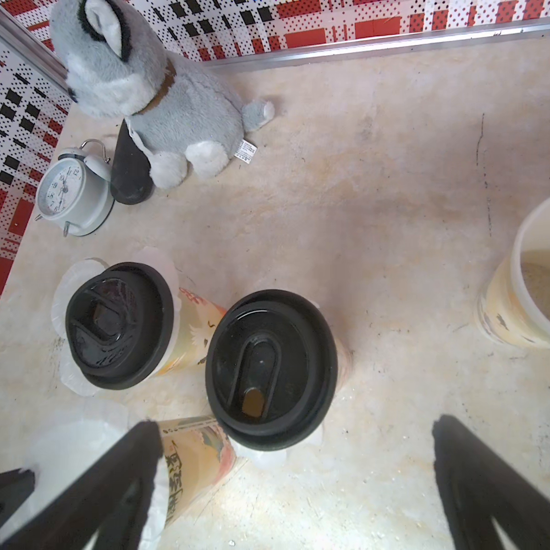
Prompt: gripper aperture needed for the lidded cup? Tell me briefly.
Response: The width of the lidded cup is 3.2 inches.

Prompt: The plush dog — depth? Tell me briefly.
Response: The range from the camera to the plush dog is 13.3 inches.

